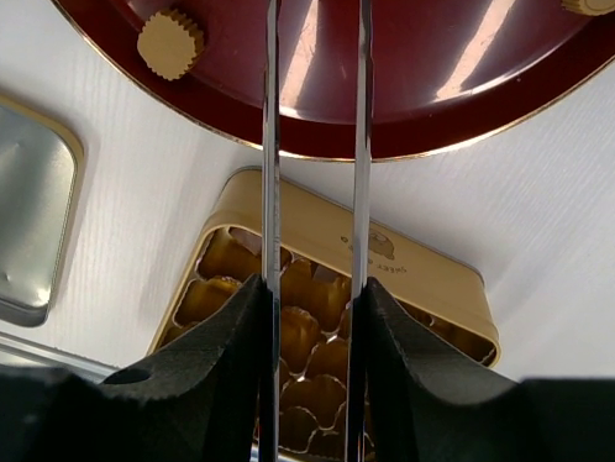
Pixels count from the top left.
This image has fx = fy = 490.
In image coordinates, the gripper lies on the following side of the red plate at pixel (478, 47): left.
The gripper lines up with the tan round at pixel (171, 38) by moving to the left.
